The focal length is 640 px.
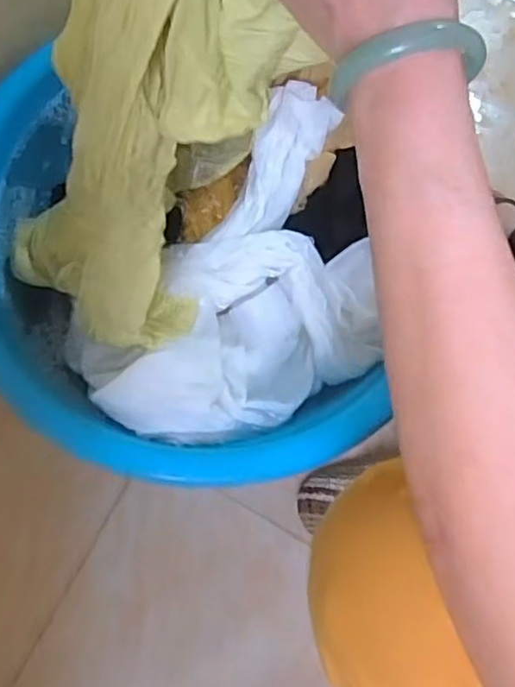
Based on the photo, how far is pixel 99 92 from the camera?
1.301ft

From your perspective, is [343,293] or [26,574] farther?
[26,574]

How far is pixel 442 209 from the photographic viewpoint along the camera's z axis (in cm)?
22.4

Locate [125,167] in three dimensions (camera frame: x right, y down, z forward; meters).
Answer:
(-0.094, -0.127, 0.436)

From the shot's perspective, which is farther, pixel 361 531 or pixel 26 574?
pixel 26 574

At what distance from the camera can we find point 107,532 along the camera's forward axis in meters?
0.702

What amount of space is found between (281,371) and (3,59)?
1.395ft

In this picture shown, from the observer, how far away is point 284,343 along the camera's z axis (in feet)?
2.027

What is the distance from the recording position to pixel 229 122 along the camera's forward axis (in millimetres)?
387

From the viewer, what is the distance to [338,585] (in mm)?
301

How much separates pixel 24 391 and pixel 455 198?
0.439 m

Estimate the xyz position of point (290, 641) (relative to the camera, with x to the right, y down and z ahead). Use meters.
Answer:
(0.030, 0.252, 0.683)

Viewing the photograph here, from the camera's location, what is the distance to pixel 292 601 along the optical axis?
0.691 meters

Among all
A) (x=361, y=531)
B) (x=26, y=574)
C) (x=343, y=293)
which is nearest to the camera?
(x=361, y=531)

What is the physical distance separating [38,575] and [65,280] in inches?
11.09

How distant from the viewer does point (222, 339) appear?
0.623 meters

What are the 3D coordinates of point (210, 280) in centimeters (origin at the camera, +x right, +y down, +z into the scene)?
(-4.5, -6.7, 61.6)

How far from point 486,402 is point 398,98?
0.112m

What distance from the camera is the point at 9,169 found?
2.074ft

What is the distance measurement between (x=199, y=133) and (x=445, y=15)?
205 mm

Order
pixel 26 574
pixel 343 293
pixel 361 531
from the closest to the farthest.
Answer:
1. pixel 361 531
2. pixel 343 293
3. pixel 26 574

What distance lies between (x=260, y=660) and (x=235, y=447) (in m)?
0.217
